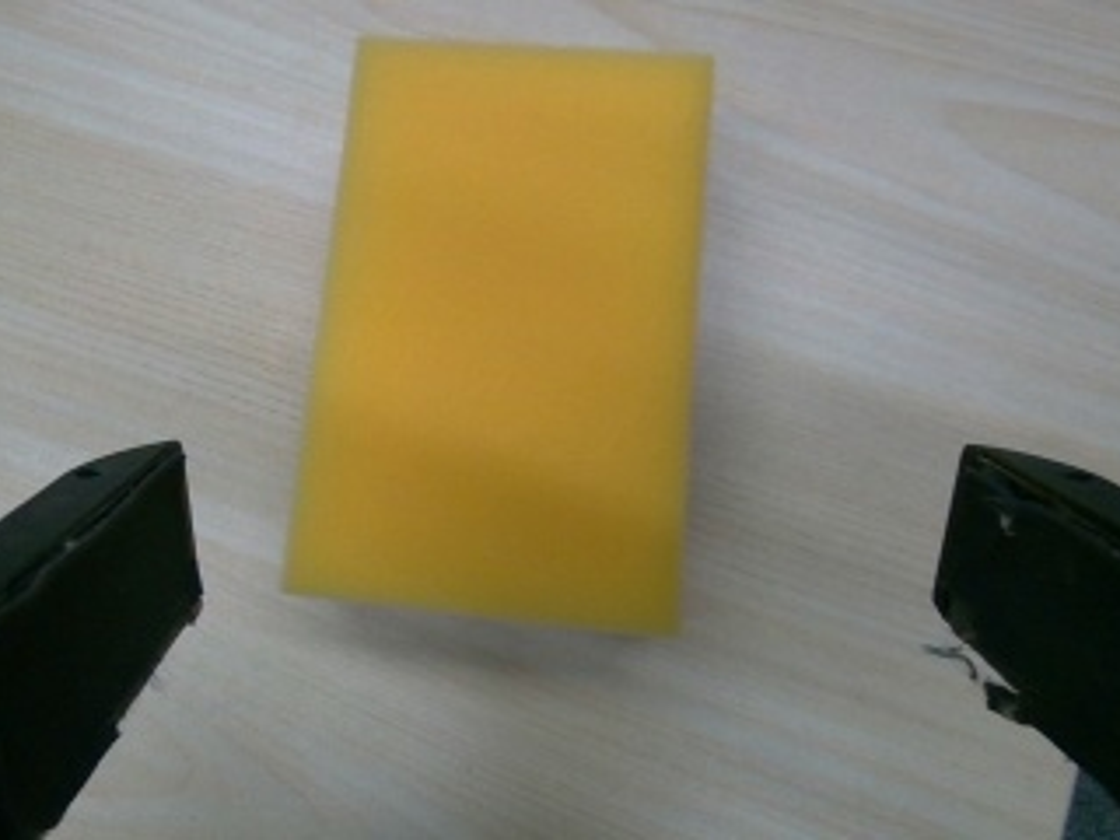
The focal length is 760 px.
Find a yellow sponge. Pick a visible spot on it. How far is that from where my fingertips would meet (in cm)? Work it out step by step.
Where the fingertips would meet: at (555, 478), depth ~ 11.2 cm
Yellow sponge: at (495, 456), depth ~ 13.2 cm
Forward = object depth - fingertip depth = 13.2 - 11.2 = 2.0 cm
Right of the fingertips ~ -0.9 cm
Down from the fingertips ~ -0.2 cm
Straight-line distance = sqrt(forward**2 + right**2 + down**2) = sqrt(2.0**2 + (-0.9)**2 + (-0.2)**2) = 2.2 cm
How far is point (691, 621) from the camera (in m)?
0.16
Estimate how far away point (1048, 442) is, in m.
0.16
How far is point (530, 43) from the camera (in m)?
0.18
